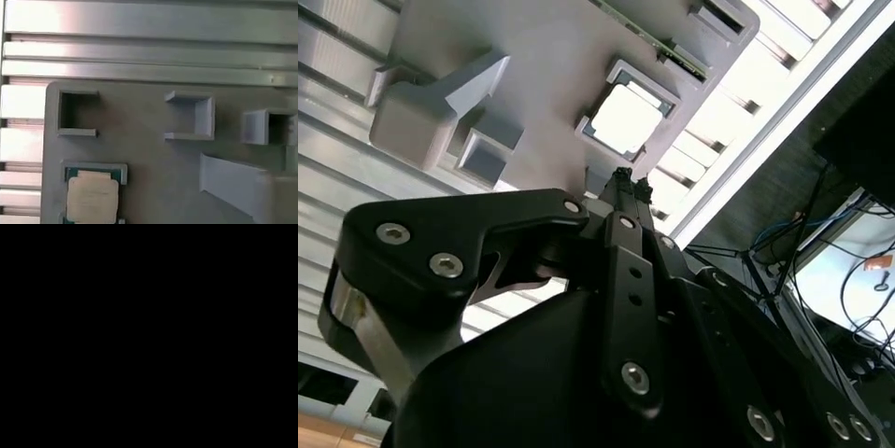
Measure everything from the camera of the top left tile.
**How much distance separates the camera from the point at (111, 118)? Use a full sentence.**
The depth of the point at (111, 118) is 0.315 metres.

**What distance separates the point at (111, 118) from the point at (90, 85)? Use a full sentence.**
A straight line from the point at (111, 118) to the point at (90, 85) would be 0.035 metres long.

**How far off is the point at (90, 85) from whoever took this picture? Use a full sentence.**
Seen from the camera, the point at (90, 85) lies at a depth of 0.314 metres.

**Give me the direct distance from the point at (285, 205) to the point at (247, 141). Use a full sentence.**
The direct distance between the point at (285, 205) and the point at (247, 141) works out to 0.137 metres.

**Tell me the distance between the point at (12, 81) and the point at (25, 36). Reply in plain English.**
Straight-line distance, the point at (12, 81) to the point at (25, 36): 0.045 metres.

